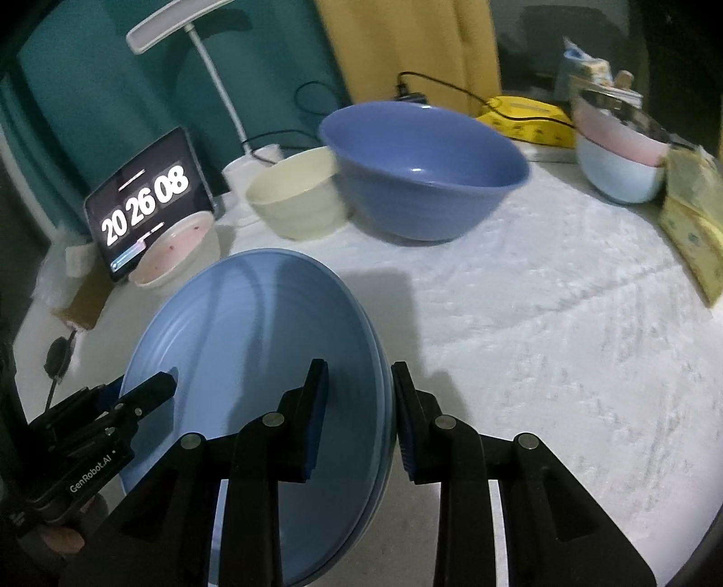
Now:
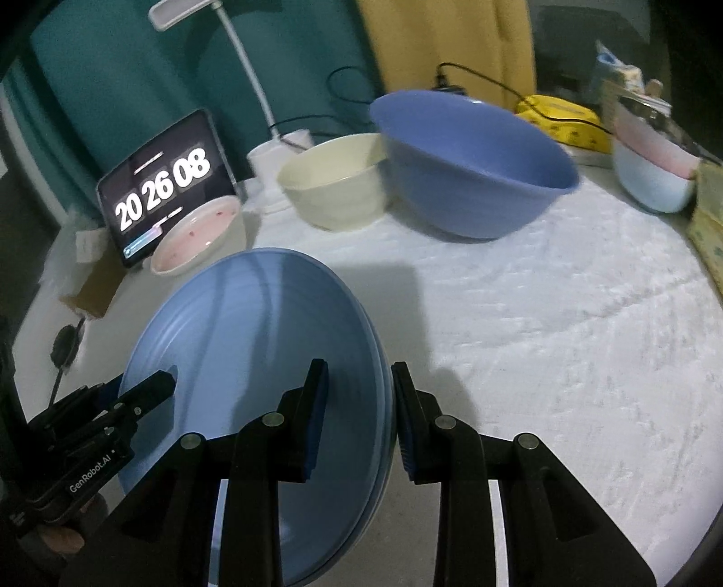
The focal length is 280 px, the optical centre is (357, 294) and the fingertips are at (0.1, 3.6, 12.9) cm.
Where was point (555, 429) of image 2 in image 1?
[504, 423]
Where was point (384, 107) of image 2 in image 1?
[335, 122]
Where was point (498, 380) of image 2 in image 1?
[444, 376]
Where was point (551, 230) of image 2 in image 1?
[507, 229]
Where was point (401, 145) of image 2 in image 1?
[347, 161]
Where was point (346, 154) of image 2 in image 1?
[310, 167]
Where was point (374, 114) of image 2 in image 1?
[324, 131]
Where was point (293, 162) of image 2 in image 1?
[261, 177]
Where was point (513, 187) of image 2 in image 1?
[461, 191]
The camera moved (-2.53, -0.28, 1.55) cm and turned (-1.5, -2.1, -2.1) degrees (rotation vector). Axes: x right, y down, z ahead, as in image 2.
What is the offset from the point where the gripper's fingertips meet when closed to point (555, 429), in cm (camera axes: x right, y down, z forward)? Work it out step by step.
Same point in image 1: (504, 423)
Lens distortion: too large to triangulate
Depth by eye ≈ 11.3 cm
Right of the camera ≈ 11.0 cm
Down from the camera ≈ 7.6 cm
Offset = (right, down, depth) - fingertips = (11.0, 7.6, 11.3) - (0.1, 3.6, 12.9) = (10.9, 4.0, -1.6) cm
Is that point where the fingertips would close? no
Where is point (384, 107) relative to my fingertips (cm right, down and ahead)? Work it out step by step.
Same point in image 1: (335, 122)
Lens distortion: too large to triangulate
Depth by eye ≈ 18.1 cm
Right of the camera ≈ 2.1 cm
Down from the camera ≈ -14.6 cm
Offset = (right, down, depth) - fingertips = (2.1, -14.6, 18.1) - (0.1, 3.6, 12.9) = (2.0, -18.2, 5.2) cm
Is that point where the fingertips would close? no
